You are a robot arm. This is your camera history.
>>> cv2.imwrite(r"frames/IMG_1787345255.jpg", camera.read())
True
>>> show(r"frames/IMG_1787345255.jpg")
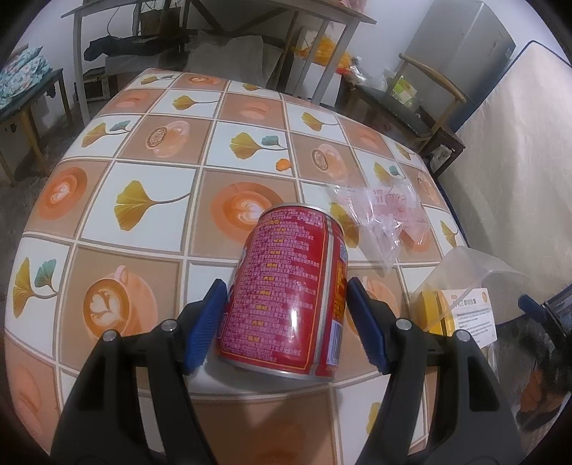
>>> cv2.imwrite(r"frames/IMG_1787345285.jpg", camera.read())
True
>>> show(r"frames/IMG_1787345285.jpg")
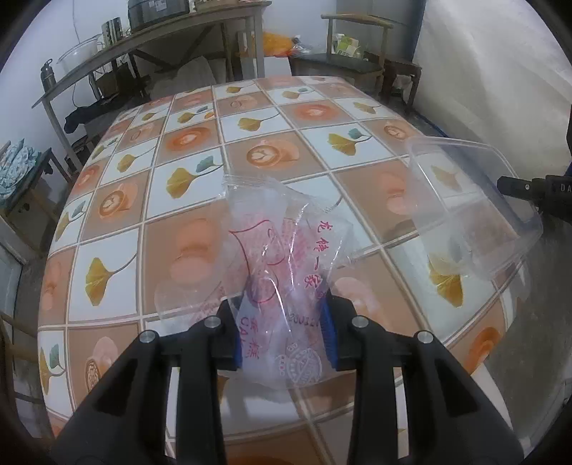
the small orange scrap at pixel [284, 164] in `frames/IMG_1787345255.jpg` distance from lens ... 22.9 cm
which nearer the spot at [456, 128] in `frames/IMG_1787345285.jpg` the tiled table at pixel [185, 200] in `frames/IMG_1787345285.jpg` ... the tiled table at pixel [185, 200] in `frames/IMG_1787345285.jpg`
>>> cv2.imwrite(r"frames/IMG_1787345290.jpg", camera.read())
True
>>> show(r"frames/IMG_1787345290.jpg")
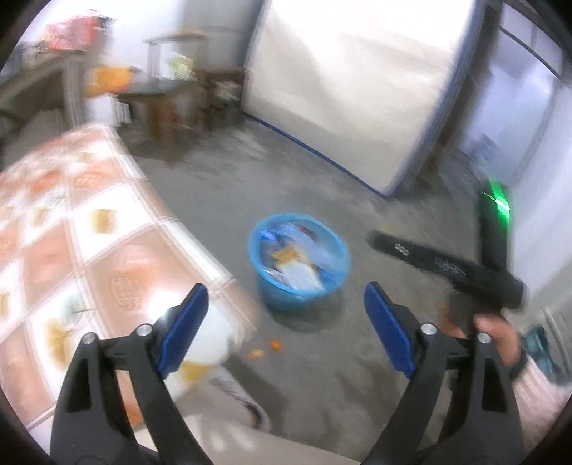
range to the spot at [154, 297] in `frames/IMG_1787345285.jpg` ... 15.0 cm
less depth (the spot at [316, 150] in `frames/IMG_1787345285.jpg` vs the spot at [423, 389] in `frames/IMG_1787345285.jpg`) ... the spot at [423, 389] in `frames/IMG_1787345285.jpg`
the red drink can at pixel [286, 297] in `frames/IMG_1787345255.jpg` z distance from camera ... 8.6 cm
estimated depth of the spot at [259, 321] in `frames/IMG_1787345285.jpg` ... 9.6 cm
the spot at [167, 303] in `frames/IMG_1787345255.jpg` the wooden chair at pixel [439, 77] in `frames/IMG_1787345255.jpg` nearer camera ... the spot at [167, 303] in `frames/IMG_1787345255.jpg`
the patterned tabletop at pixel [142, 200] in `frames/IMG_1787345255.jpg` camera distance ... 15.7 cm
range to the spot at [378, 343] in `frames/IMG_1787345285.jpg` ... 6.5 cm
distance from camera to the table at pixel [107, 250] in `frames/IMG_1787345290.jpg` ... 16.0 cm
